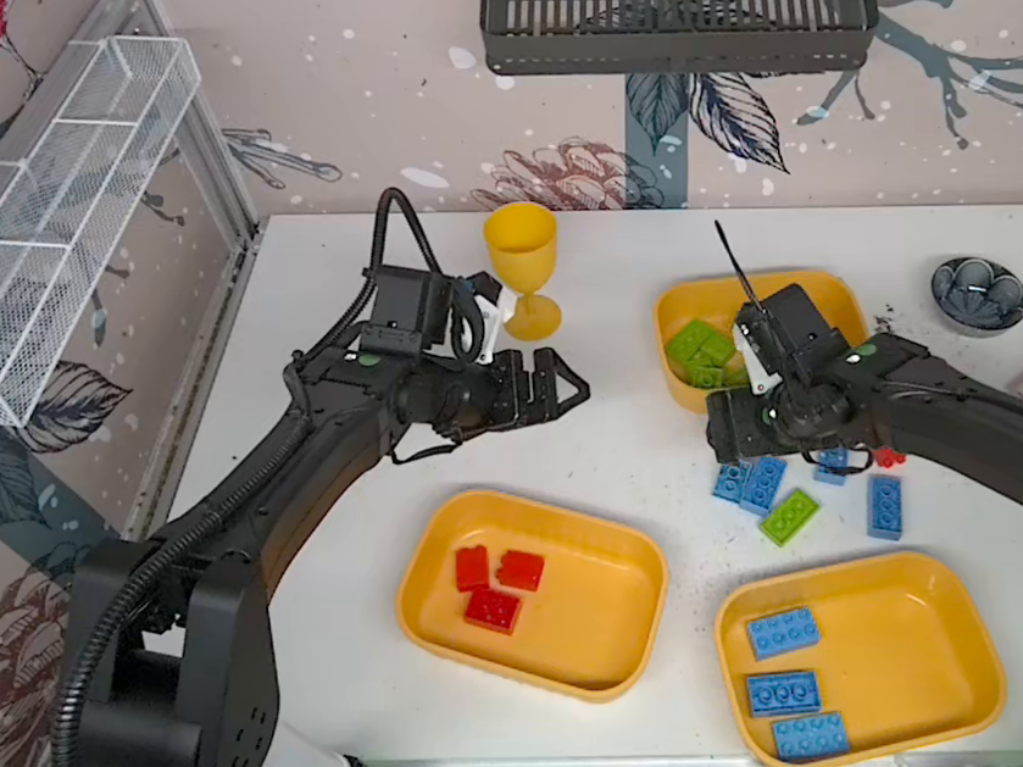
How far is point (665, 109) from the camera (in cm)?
117.9
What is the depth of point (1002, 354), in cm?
108.9
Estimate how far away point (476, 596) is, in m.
0.87
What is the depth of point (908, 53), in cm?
111.2
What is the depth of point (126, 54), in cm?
94.6
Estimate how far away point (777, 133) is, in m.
1.21
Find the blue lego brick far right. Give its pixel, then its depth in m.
(884, 492), 0.946 m
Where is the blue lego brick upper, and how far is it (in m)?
(800, 690), 0.814 m
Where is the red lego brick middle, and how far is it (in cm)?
(520, 570), 90.2 cm
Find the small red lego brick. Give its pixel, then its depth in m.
(471, 565), 0.910 m
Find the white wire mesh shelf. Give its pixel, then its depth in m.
(112, 128), 0.909 m
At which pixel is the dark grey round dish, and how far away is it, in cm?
(973, 292), 113.1 cm
